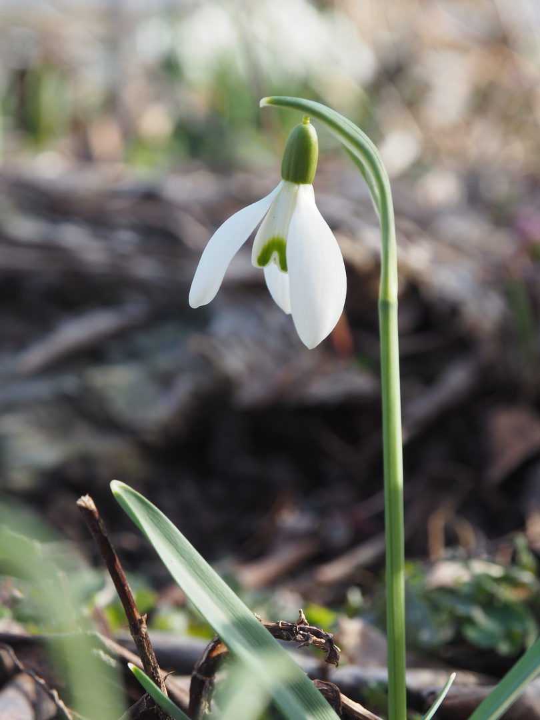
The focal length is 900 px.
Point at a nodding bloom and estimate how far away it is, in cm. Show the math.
Location: (285, 246)
Endpoints: (293, 129), (304, 343)
Apparent size = √((304 - 293)² + (343 - 129)²) = 214 px
Physical size ≈ 2.9 cm
Distance from the camera = focal length · physical size / apparent size = 900 · 2.9 / 214 = 12.2 cm
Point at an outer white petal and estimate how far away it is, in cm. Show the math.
Location: (314, 271)
Endpoints: (307, 185), (318, 343)
Apparent size = √((318 - 307)² + (343 - 185)²) = 158 px
Physical size ≈ 2.1 cm
Distance from the camera = focal length · physical size / apparent size = 900 · 2.1 / 158 = 12.0 cm
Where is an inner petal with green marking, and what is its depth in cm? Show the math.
Location: (276, 230)
Endpoints: (264, 267), (290, 182)
Apparent size = √((290 - 264)² + (267 - 182)²) = 89 px
Physical size ≈ 1.3 cm
Distance from the camera = focal length · physical size / apparent size = 900 · 1.3 / 89 = 13.1 cm
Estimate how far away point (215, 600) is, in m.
0.116
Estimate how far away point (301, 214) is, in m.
0.123
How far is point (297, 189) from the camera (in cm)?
12.5
